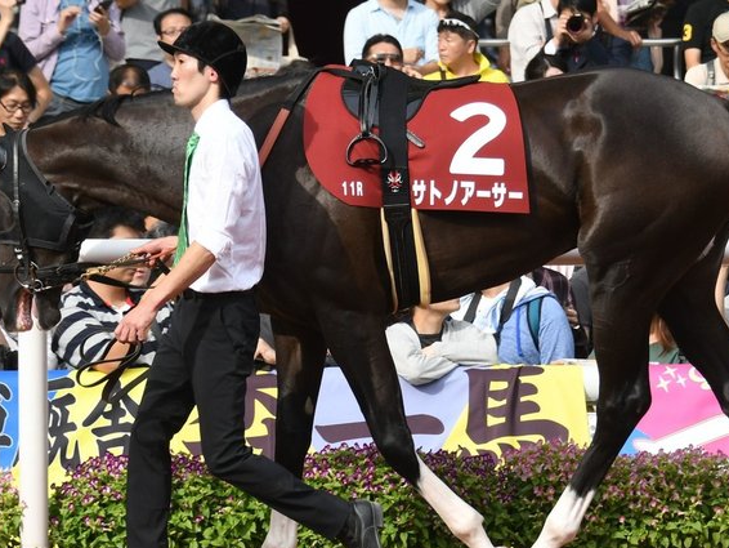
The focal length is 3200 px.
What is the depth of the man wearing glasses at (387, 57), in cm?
2093.7
